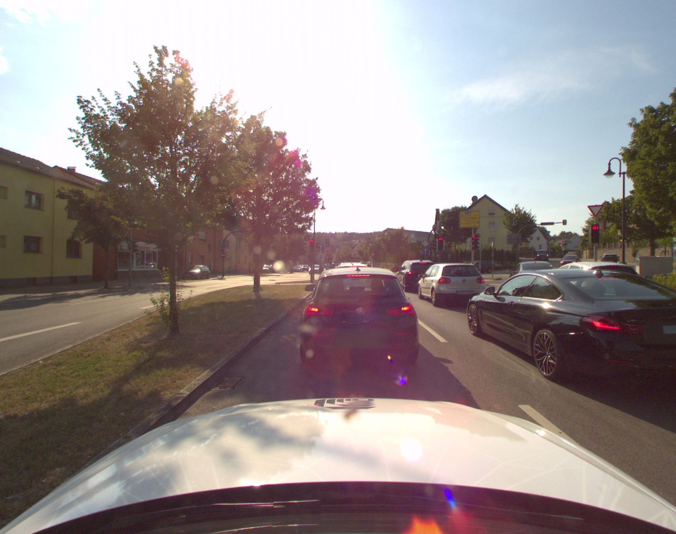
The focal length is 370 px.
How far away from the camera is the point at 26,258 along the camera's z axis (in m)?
22.4

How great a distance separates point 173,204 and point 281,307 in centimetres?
570

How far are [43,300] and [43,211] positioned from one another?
33.4 ft

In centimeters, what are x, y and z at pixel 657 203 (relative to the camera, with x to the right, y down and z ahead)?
(1190, -233, 1356)

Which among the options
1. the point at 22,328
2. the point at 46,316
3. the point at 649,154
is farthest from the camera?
the point at 649,154

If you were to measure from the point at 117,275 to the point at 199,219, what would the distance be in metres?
29.4

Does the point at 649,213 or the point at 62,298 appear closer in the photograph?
the point at 649,213

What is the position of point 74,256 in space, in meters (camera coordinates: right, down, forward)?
(-19.36, -0.78, 26.89)

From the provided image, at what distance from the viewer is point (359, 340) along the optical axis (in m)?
5.00

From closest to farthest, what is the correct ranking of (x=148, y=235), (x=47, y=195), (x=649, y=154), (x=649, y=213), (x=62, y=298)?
(x=649, y=154), (x=649, y=213), (x=62, y=298), (x=47, y=195), (x=148, y=235)

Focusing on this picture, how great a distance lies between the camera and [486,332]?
284 inches

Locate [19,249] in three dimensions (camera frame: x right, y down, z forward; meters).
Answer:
(-18.95, -1.05, 21.80)

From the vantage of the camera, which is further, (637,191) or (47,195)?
(47,195)

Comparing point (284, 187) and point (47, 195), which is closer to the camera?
point (284, 187)

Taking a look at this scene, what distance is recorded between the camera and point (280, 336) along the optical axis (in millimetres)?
7644

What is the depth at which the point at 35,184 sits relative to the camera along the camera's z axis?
22.8 metres

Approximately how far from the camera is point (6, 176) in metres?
20.8

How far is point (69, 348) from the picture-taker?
6260 mm

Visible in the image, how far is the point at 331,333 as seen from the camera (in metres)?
4.93

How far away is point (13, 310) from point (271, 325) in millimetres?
10927

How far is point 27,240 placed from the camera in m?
22.7

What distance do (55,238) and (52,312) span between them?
15.9 meters

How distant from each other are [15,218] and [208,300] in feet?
52.6
